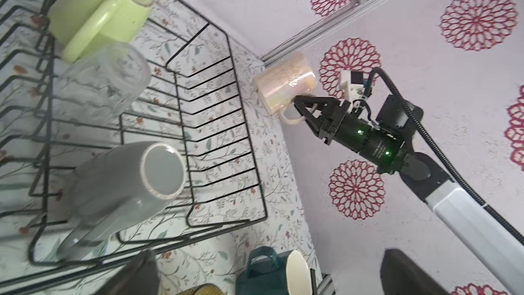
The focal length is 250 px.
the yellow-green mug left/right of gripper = Left
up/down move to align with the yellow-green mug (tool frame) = Up: 6.3 cm
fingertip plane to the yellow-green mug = 22.3 cm
